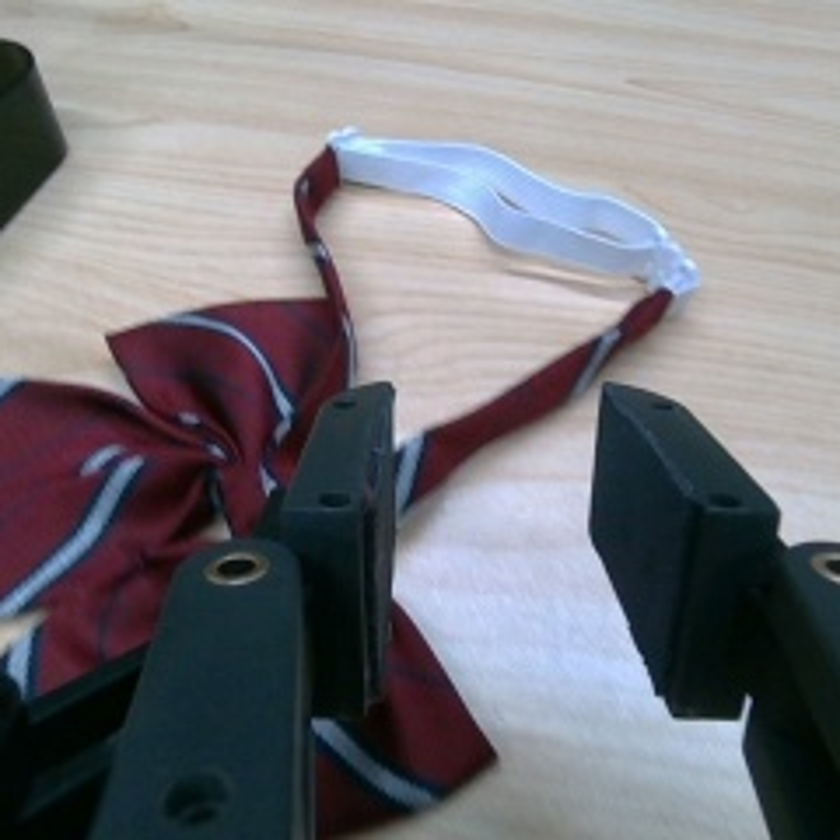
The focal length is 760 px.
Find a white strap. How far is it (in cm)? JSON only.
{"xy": [579, 229], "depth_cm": 21.4}
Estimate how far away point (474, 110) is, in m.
0.26
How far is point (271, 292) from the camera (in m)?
0.21
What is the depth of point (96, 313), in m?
0.20
